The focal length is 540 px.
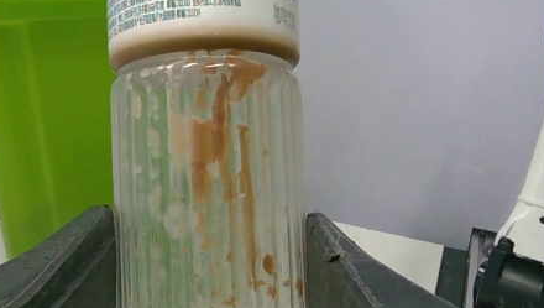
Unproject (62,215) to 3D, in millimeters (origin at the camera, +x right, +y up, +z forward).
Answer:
(-187, -55, 461)

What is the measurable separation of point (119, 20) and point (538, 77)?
744 millimetres

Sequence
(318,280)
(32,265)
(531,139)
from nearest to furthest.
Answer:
(32,265), (318,280), (531,139)

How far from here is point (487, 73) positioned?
2.545 ft

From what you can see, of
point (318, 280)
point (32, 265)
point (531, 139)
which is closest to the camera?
point (32, 265)

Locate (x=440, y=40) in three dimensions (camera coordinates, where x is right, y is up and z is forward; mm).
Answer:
(238, 162, 783)

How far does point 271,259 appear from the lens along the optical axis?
123mm

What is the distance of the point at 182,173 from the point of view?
120 mm

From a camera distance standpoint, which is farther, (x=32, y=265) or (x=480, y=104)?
(x=480, y=104)

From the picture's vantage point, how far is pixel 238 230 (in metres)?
0.120

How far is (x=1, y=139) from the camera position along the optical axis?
41.7 centimetres

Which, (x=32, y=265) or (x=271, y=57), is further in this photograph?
(x=271, y=57)

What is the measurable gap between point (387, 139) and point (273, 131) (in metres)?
0.755

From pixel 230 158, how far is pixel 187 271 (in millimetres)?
27

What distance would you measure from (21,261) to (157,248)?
3.1 cm

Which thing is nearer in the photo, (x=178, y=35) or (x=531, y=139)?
(x=178, y=35)

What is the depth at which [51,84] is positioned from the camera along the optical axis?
412 millimetres

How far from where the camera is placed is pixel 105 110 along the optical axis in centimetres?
44.5

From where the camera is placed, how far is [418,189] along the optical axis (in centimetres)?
86.7

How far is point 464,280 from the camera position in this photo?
2.437ft

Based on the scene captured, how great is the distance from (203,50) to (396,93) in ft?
2.427

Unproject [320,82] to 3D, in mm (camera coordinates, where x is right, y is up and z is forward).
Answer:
(76, 115, 869)

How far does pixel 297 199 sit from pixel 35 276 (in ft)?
0.211
